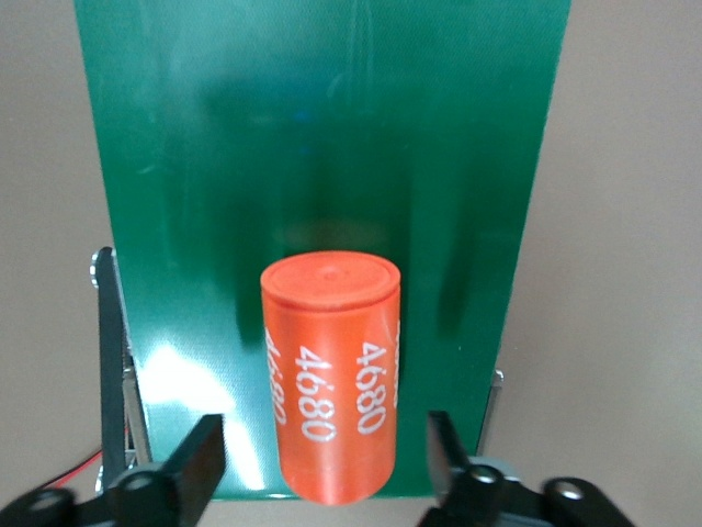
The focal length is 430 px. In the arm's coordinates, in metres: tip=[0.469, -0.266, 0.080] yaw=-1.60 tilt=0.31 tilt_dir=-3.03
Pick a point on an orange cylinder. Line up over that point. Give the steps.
Orange cylinder: pixel (330, 301)
Going straight down, the gripper lands at: (327, 429)
Gap right in the picture ≈ 0.003 m
Gap up in the picture ≈ 0.065 m
Picture right, in the arm's axes = (cos(yaw), sin(yaw)) = (cos(-1.60), sin(-1.60)) = (-0.029, -1.000)
Picture up, in the arm's axes = (-sin(yaw), cos(yaw)) = (1.000, -0.029)
Move = gap right × picture right + gap up × picture up = 0.003 × (-0.029, -1.000) + 0.065 × (1.000, -0.029) = (0.065, -0.005) m
Target = tip + move = (0.469, -0.266) + (0.065, -0.005) = (0.534, -0.271) m
Distance to move = √(0.065² + (-0.005)²) = 0.065 m
Already lined up (within 0.02 m)? 0.065 ≥ 0.02, so no
